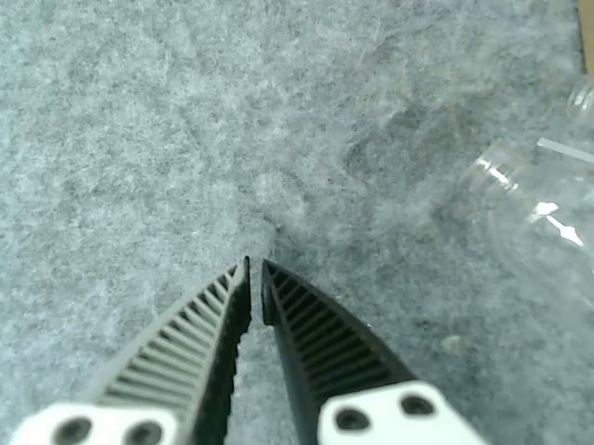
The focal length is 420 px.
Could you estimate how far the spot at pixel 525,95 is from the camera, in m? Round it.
roughly 0.15 m

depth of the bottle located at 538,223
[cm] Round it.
roughly 14 cm

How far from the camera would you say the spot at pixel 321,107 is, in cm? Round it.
roughly 15 cm

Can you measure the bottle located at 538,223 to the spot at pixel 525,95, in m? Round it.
roughly 0.05 m

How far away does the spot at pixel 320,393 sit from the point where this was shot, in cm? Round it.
roughly 8 cm

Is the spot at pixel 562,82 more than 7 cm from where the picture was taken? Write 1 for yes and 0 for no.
1

